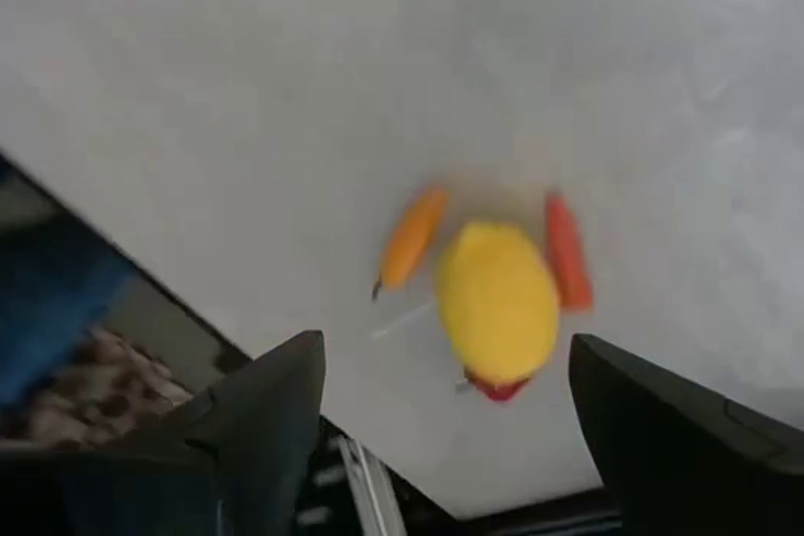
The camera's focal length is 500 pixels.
Input: How wide should I open the fingers to get around the lemon? Tell me briefly.
Output: About 45 mm across.
Input: Give the true size of the lemon along its longest axis. Tell me briefly.
Output: Roughly 66 mm at its longest.
